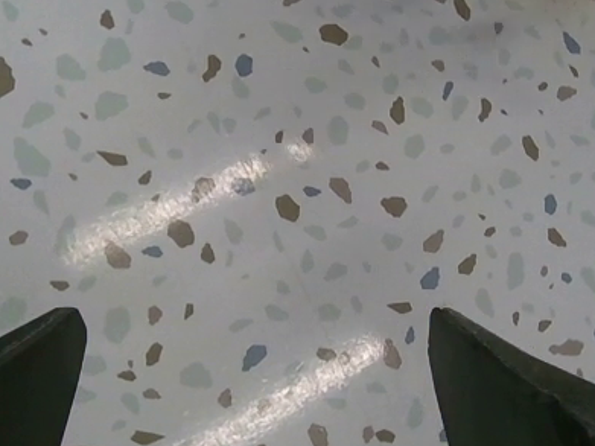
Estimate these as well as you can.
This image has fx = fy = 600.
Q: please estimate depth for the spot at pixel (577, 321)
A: 18 in.
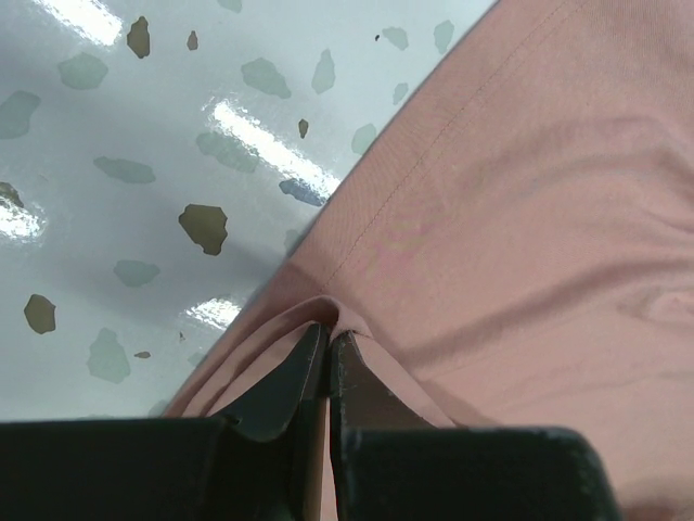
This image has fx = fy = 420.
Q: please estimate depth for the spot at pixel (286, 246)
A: 6 in.
